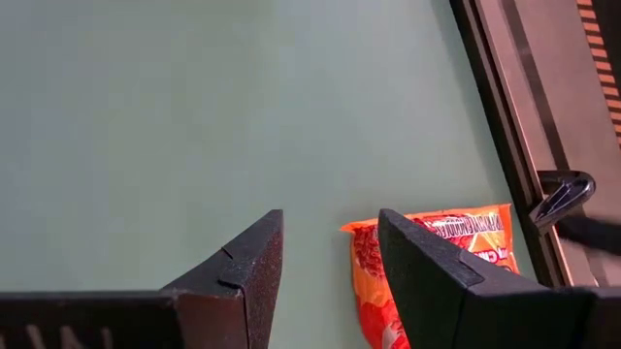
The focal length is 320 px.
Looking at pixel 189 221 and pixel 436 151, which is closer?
pixel 189 221

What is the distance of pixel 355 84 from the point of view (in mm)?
276

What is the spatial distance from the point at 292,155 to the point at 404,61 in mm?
138

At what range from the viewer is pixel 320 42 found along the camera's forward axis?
270 millimetres

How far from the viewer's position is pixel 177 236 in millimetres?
236

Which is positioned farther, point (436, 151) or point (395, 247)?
point (436, 151)

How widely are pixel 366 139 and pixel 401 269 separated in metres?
0.201

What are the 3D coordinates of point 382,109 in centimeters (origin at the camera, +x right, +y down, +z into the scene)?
(6.5, -6.0, 28.2)

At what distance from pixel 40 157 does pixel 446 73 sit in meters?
0.341

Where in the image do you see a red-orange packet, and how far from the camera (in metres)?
[474,233], 0.261 metres

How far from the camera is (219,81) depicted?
0.816 ft

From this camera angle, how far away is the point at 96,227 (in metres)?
0.223

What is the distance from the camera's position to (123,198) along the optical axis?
0.228 meters

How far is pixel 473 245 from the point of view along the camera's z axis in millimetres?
256

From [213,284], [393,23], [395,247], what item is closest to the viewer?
[213,284]

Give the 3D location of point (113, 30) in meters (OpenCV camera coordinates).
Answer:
(-0.146, -0.108, 0.231)

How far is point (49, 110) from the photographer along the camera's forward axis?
219 millimetres

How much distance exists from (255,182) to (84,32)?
0.165m
